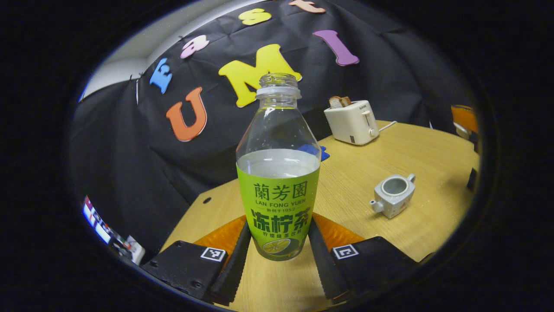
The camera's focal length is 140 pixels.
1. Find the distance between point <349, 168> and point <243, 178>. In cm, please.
34.7cm
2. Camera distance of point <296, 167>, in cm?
7.5cm
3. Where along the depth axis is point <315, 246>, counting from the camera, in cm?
8.2cm
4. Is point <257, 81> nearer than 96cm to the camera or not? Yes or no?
yes
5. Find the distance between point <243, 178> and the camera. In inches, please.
3.2in
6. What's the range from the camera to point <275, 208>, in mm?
78mm
